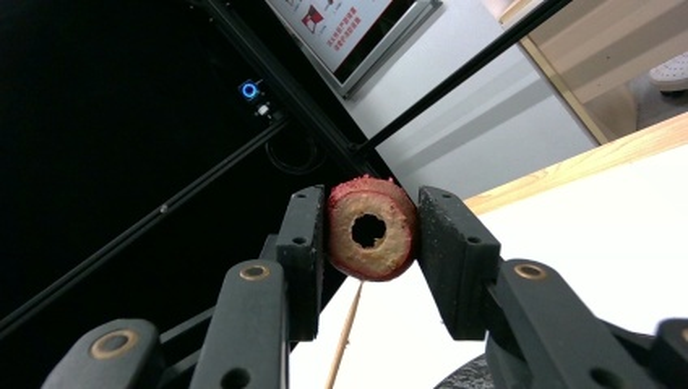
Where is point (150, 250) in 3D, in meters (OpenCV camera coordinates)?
(-0.611, 0.178, 1.110)

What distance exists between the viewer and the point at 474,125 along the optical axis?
4.759ft

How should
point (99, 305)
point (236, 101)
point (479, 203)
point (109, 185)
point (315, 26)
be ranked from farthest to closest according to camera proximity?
point (315, 26), point (236, 101), point (109, 185), point (99, 305), point (479, 203)

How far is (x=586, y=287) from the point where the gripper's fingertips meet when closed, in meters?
0.201

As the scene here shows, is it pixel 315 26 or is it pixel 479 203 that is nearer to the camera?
pixel 479 203

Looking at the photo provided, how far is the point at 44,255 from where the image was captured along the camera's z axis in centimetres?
99.4

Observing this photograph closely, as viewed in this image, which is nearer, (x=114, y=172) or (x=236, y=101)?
(x=114, y=172)

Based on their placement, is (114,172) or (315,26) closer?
(114,172)

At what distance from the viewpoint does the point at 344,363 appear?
14.90 inches

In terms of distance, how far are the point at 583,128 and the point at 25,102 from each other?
183.7 centimetres

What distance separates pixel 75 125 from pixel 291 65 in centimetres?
79.3

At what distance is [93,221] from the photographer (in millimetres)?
1066

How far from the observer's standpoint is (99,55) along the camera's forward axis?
119.4 centimetres

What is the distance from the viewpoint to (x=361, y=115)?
5.590ft

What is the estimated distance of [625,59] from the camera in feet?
3.713

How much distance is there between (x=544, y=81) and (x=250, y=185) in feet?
3.717

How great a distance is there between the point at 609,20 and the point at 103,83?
5.431 feet

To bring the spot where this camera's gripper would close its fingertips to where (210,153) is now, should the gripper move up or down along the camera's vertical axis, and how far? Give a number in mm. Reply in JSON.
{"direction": "up", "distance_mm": 159}

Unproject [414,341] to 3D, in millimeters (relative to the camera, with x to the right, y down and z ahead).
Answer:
(65, 135, 322)

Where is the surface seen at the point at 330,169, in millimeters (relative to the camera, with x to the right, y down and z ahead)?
(-57, -109, 1556)

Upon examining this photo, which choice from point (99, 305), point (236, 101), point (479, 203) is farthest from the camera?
point (236, 101)

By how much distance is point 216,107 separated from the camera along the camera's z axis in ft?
4.500

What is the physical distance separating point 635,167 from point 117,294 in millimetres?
1225

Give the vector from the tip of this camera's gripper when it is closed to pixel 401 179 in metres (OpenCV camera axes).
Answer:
(0.285, -0.082, 1.665)

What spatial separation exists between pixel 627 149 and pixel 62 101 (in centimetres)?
141.7

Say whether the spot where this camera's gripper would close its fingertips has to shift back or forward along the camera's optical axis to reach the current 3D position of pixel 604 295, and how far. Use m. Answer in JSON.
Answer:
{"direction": "forward", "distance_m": 0.104}

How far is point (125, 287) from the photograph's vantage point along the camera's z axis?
1.056m
